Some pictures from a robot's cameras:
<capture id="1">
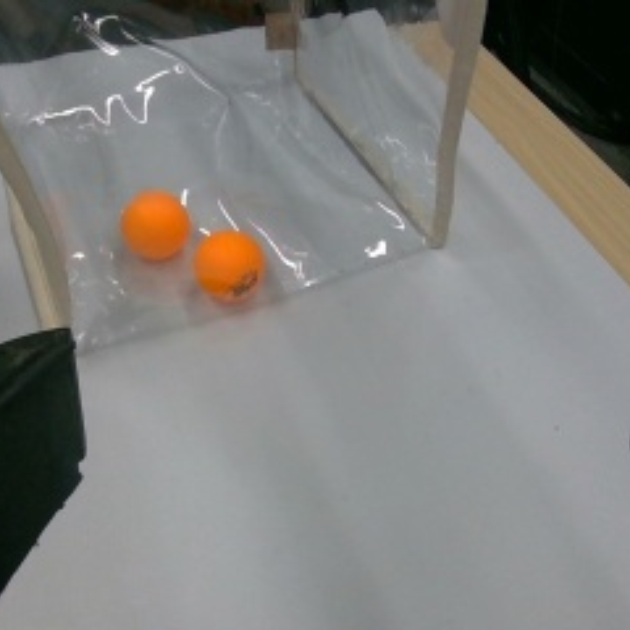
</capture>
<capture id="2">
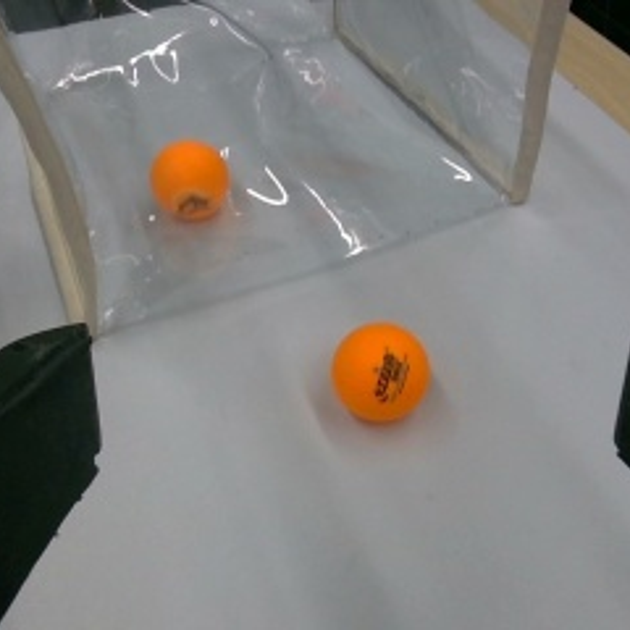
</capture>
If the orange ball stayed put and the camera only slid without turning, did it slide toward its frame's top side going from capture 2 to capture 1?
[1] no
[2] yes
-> [1] no
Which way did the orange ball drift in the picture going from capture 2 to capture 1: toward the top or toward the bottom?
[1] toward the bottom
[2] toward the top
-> [2] toward the top
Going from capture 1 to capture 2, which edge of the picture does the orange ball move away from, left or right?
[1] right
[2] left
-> [2] left
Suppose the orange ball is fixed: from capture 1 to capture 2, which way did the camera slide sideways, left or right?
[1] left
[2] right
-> [1] left
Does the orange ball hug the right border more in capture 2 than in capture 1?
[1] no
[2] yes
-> [2] yes
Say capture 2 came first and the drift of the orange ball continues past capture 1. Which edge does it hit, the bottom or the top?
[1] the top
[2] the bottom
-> [1] the top
